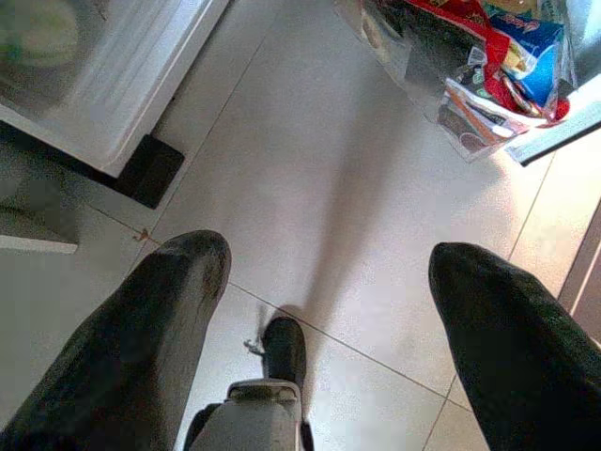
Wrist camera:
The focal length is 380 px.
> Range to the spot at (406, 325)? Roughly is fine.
About 620 mm from the camera.
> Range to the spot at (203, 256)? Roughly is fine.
About 83 mm from the camera.
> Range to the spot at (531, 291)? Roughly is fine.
About 69 mm from the camera.
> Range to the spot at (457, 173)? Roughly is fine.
About 649 mm from the camera.
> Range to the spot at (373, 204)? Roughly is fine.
About 646 mm from the camera.
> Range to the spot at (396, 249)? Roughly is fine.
About 635 mm from the camera.
